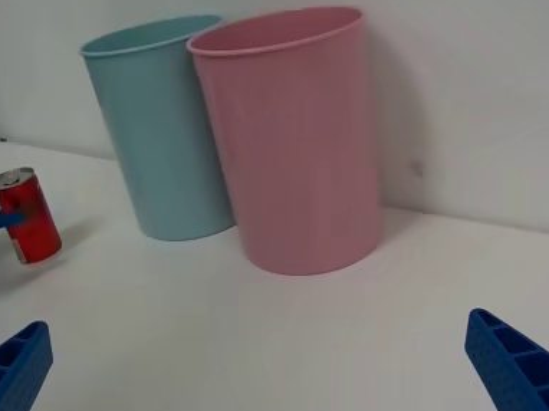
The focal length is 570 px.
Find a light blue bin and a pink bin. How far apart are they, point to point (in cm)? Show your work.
Light blue bin: pixel (154, 112), depth ≈ 56.6 cm
Pink bin: pixel (291, 118), depth ≈ 46.4 cm
Gap across the image ≈ 13.1 cm
Depth gap = 56.6 − 46.4 = 10.2 cm
Straight-line distance = √(gap across the image² + depth gap²) = √(13.1² + 10.2²) = 16.6 cm
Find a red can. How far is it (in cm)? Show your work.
Location: (38, 236)
Edges: (7, 171), (43, 259)
Apparent span = √((43 − 7)² + (259 − 171)²) = 95 px
Actual span ≈ 10.8 cm
Depth = focal length × actual span ÷ apparent span = 570 × 10.8 ÷ 95 = 64.8 cm
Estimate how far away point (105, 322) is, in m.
0.526
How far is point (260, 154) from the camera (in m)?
0.486
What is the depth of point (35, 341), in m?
0.139
